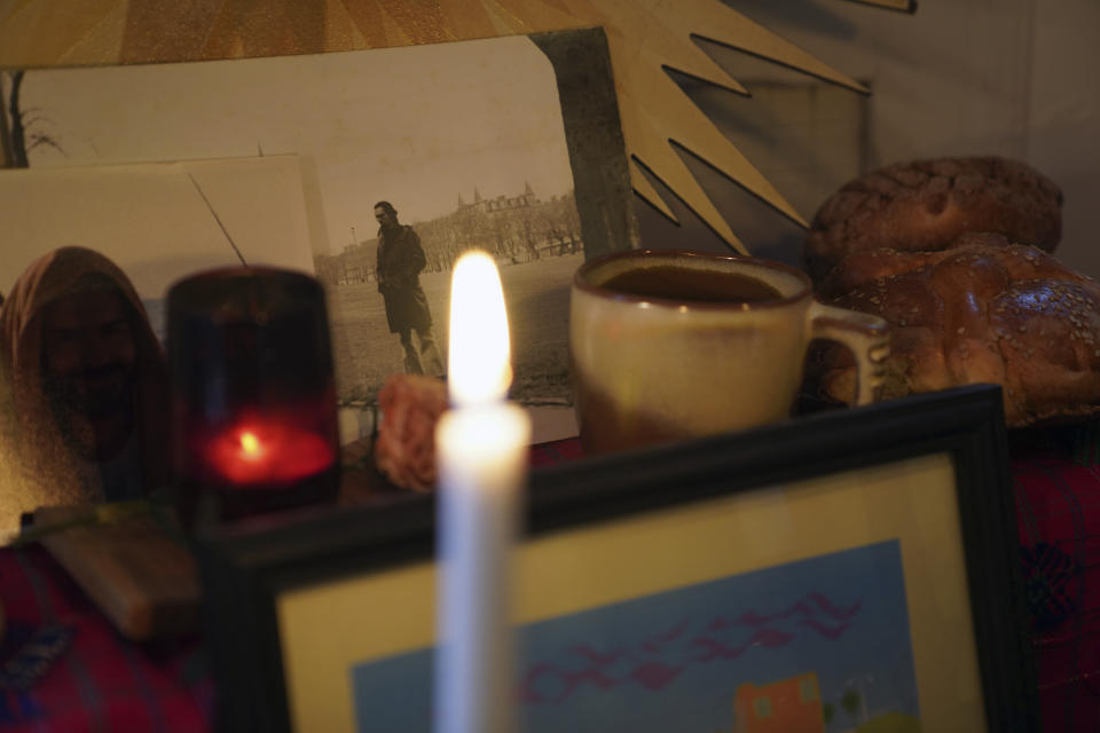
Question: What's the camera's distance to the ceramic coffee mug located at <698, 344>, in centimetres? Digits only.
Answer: 48.9

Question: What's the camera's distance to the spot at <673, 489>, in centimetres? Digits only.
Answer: 46.8

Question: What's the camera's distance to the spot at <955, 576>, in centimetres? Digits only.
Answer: 51.5

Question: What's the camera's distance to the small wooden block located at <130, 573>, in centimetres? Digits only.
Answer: 45.9

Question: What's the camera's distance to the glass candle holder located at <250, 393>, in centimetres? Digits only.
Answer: 45.3

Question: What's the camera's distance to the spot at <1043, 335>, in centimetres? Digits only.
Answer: 55.2

